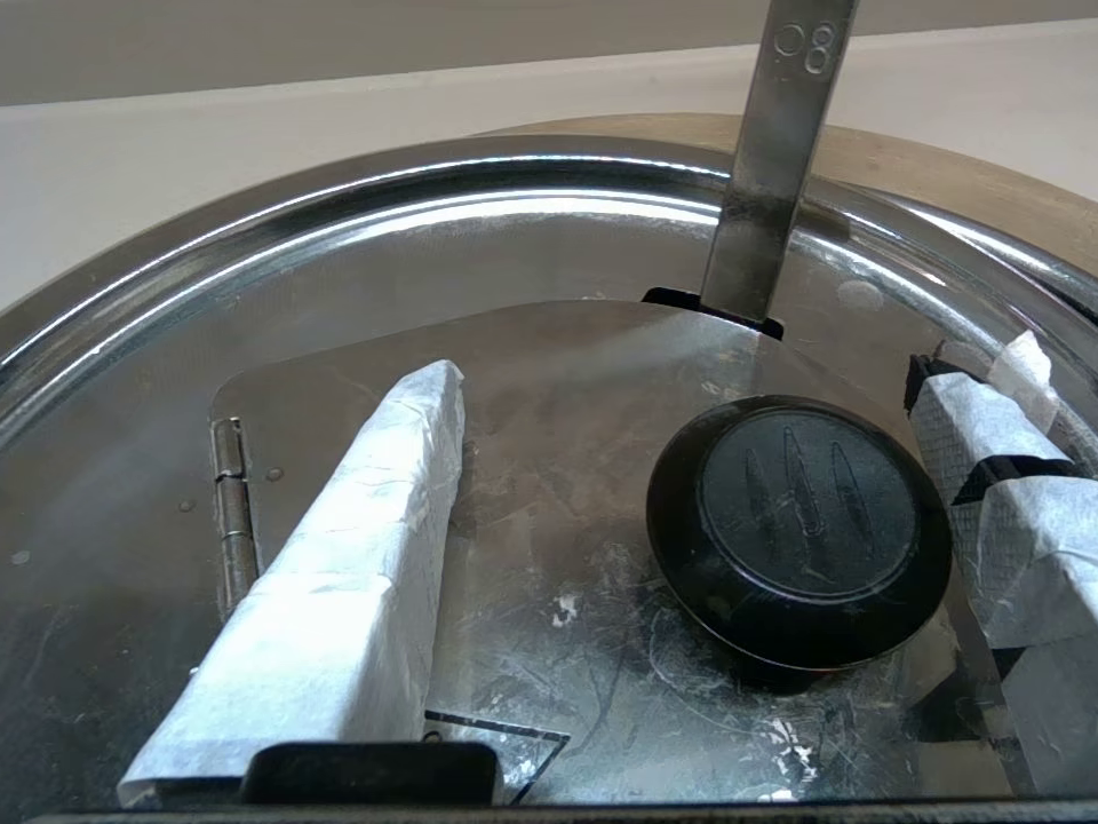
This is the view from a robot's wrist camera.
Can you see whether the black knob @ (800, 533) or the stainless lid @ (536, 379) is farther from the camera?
The stainless lid.
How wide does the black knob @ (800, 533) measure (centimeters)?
About 3.9 cm.
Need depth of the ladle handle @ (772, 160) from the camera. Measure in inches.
About 5.3 in.
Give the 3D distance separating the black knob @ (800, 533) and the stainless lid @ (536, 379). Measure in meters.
About 0.052 m.
